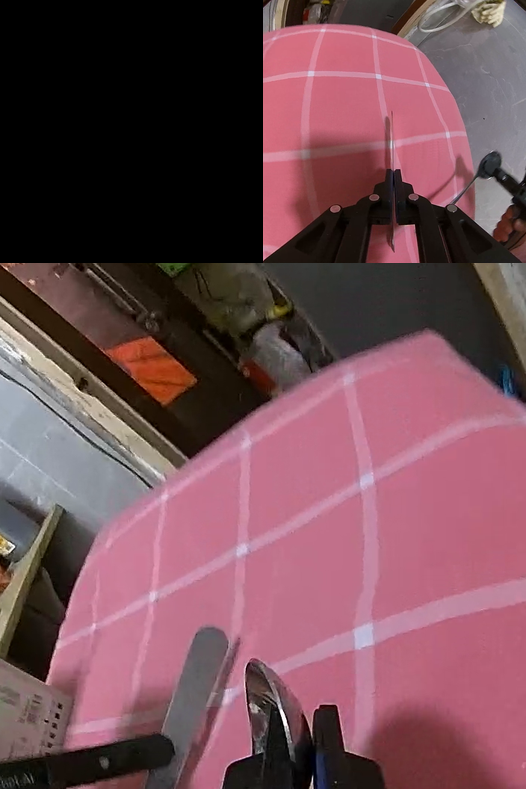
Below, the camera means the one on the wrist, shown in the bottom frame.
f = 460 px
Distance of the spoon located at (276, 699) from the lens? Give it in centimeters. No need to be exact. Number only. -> 11
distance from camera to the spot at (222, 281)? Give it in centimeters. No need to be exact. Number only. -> 177
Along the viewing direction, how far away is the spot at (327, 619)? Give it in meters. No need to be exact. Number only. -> 0.20
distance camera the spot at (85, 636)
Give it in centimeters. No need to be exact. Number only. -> 41
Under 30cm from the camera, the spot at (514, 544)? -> yes
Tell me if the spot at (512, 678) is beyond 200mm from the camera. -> no
